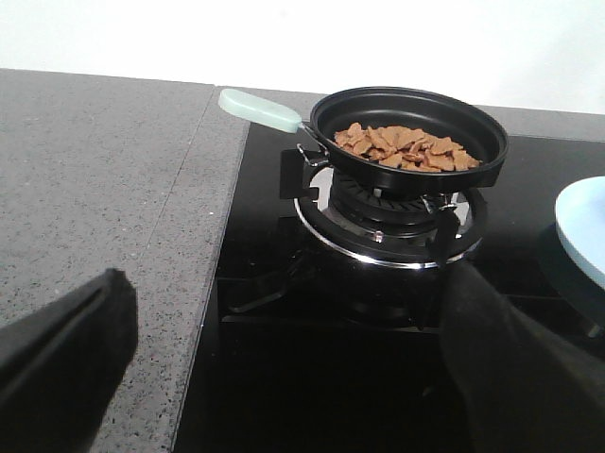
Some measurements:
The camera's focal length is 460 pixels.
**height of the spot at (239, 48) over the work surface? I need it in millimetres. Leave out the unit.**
53

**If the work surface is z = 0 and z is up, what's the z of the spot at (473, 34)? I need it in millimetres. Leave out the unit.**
95

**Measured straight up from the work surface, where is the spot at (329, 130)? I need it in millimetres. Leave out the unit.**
69

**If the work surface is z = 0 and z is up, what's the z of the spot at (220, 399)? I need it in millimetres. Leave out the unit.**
0

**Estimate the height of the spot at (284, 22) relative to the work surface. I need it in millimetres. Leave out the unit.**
92

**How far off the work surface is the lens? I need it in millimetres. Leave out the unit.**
262

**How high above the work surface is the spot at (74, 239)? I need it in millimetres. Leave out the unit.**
0

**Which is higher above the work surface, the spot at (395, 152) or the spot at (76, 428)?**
spot at (76, 428)

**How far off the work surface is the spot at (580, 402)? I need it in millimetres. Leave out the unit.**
203

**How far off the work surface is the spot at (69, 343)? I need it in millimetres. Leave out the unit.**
196

